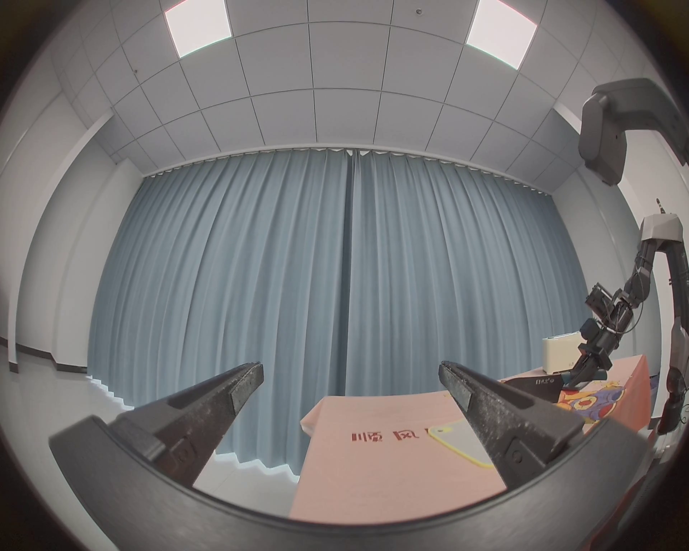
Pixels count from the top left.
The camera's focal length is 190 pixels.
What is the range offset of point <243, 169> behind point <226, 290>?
1.4 feet
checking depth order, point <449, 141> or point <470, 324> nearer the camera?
Point <470, 324>
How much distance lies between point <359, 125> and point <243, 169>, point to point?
4.2 feet
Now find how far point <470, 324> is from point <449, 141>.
6.2 feet
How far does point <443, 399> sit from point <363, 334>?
2.3 feet
